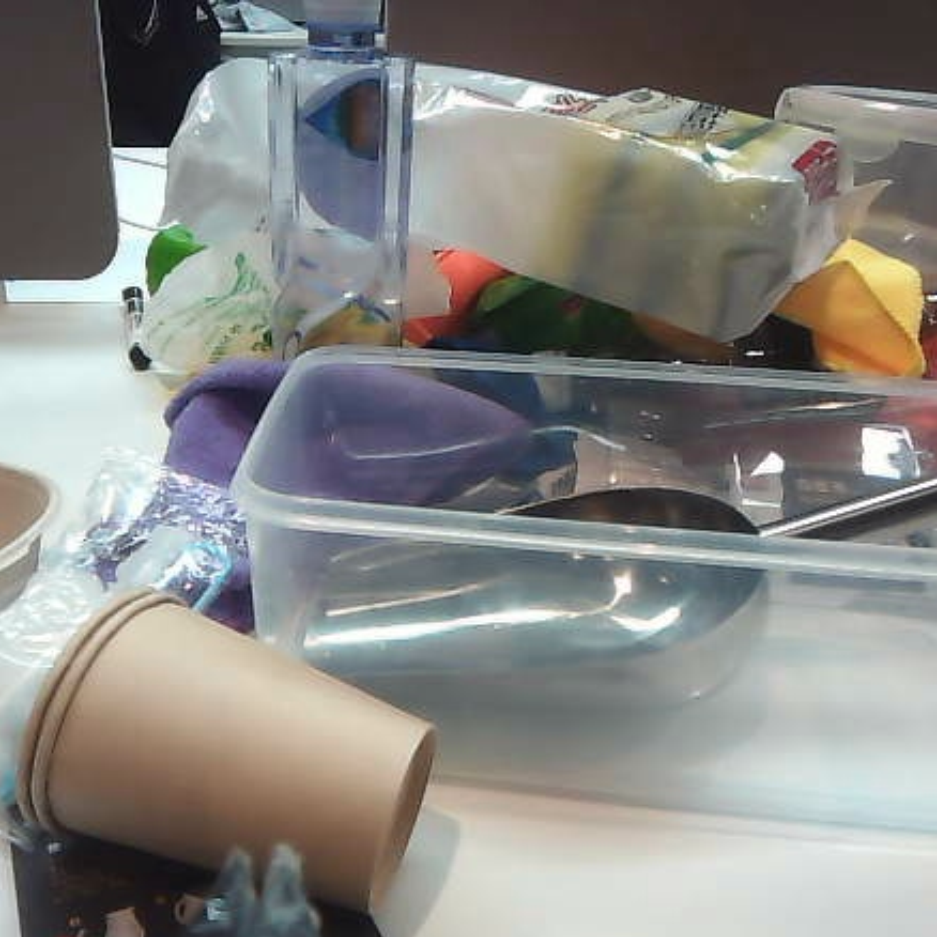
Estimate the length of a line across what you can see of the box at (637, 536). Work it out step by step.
True size ≈ 16.5 cm
Edge pixels: (618, 797), (650, 364)
Size in the image = √((650 − 618)² + (797 − 364)²) = 434 px
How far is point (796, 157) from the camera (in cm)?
39.8
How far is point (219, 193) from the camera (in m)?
0.448
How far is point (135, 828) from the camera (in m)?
0.263
